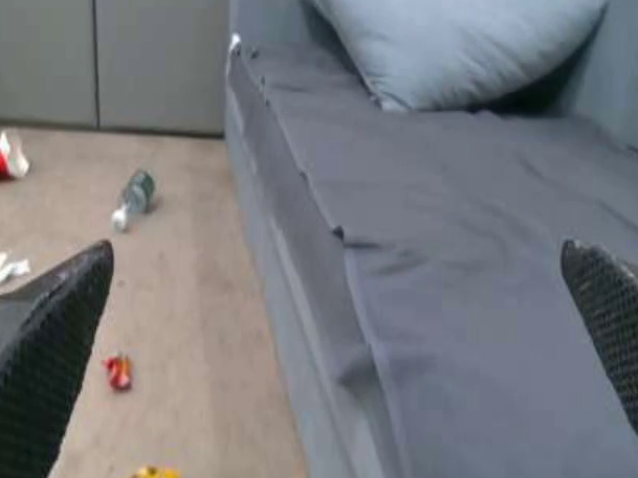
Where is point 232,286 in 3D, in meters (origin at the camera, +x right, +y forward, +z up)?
(-0.173, 0.991, -0.070)

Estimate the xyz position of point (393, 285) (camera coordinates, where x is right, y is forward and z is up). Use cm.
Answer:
(6.5, 45.8, -3.1)

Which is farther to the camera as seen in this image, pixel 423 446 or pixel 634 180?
pixel 634 180

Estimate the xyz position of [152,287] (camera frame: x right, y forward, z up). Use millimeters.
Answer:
(-319, 952, -69)

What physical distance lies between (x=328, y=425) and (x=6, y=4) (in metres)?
1.326

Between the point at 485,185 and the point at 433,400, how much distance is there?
0.383 m

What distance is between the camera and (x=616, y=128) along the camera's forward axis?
0.987m

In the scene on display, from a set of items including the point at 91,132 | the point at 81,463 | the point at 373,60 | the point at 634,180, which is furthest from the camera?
the point at 91,132

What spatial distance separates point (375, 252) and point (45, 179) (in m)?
1.040

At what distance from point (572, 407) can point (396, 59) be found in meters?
0.659

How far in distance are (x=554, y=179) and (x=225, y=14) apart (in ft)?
3.475

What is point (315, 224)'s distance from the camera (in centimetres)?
55.4

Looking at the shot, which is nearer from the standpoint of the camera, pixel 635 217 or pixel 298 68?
pixel 635 217

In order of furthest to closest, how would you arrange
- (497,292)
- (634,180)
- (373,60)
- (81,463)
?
(373,60)
(634,180)
(81,463)
(497,292)

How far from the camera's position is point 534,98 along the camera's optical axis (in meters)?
1.078

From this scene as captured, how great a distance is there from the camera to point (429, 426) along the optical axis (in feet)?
1.141

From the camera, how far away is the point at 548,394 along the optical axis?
0.379 m

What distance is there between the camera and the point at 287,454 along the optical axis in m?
0.691

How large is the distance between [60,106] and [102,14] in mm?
248

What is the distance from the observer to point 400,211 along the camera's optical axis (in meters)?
0.576

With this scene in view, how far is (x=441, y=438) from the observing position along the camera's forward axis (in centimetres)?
34.2

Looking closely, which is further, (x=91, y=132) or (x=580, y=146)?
(x=91, y=132)

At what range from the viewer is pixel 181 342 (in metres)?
0.841
